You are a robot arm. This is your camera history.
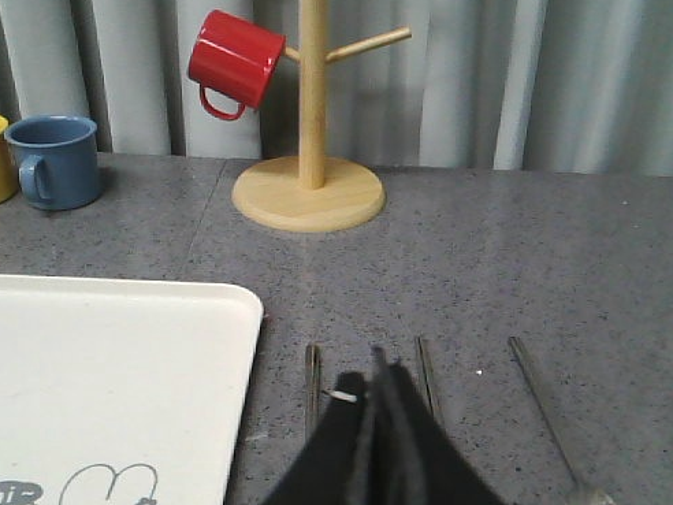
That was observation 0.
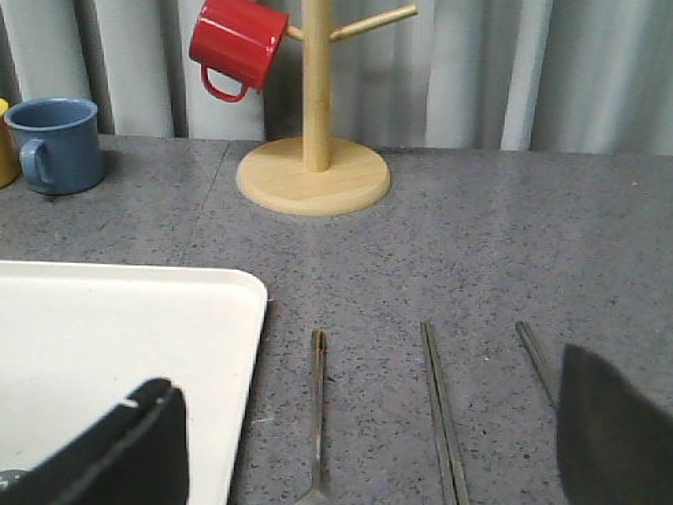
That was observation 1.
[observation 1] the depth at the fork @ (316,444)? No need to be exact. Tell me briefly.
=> 0.39 meters from the camera.
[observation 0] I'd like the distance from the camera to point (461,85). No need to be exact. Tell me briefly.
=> 0.69 meters from the camera.
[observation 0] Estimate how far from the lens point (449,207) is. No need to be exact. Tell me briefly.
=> Somewhere near 0.66 meters.
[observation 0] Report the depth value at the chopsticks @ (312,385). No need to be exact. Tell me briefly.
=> The depth is 0.44 meters.
